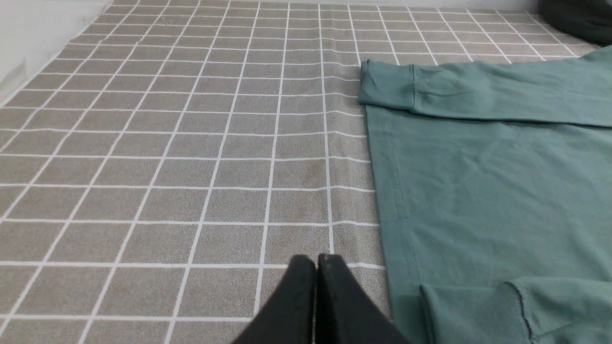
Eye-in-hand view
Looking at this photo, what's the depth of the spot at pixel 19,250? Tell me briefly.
It's roughly 11.4 inches from the lens.
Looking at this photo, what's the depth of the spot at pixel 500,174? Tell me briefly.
It's roughly 14.4 inches from the lens.
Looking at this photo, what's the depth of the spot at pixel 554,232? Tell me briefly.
It's roughly 12.3 inches from the lens.
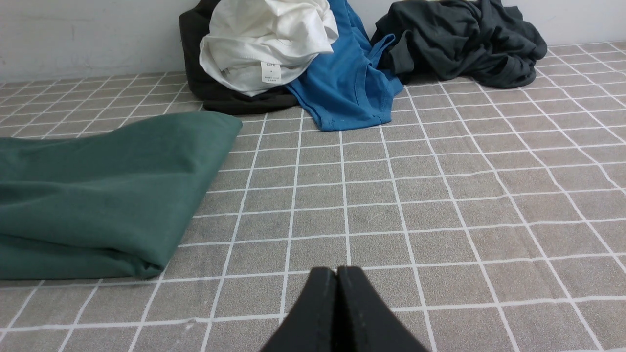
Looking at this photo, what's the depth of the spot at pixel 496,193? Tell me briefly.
It's roughly 15.8 inches from the lens.
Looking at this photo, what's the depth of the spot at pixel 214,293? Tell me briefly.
It's roughly 12.9 inches from the lens.
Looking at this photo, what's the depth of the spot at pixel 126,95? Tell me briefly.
It's roughly 26.5 inches from the lens.
